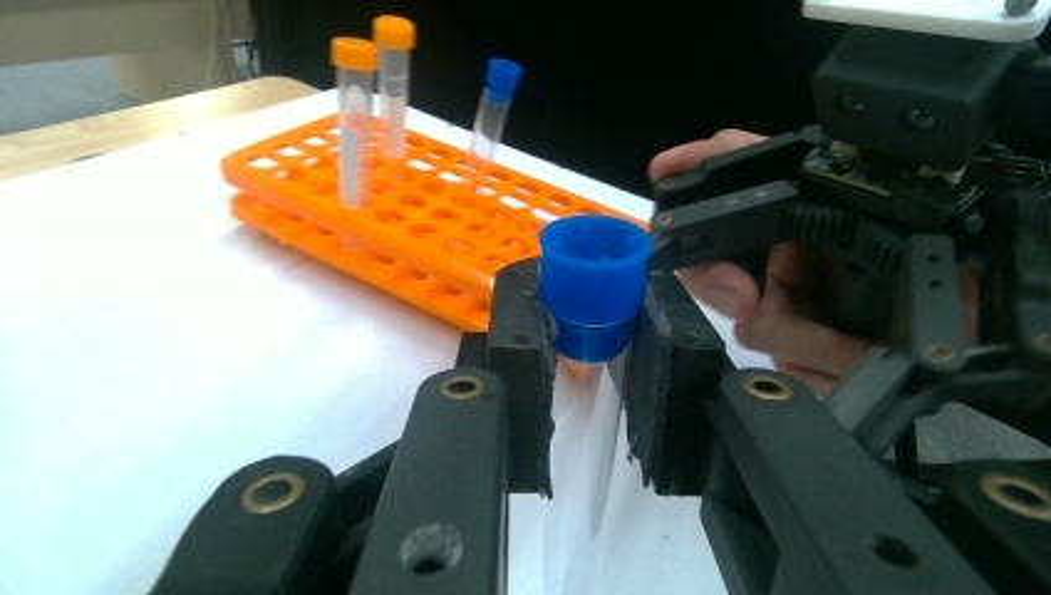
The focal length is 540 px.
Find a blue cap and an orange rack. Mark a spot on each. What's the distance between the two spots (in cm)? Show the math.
Blue cap: pixel (586, 281), depth ≈ 8.8 cm
Orange rack: pixel (449, 219), depth ≈ 31.4 cm
Gap in the image plane ≈ 6.9 cm
Depth gap = 31.4 - 8.8 = 22.6 cm
Straight-line distance = √(gap in the image plane² + depth gap²) = √(6.9² + 22.6²) = 23.6 cm
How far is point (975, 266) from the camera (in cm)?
15.3
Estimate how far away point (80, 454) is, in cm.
20.9
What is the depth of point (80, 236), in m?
0.304
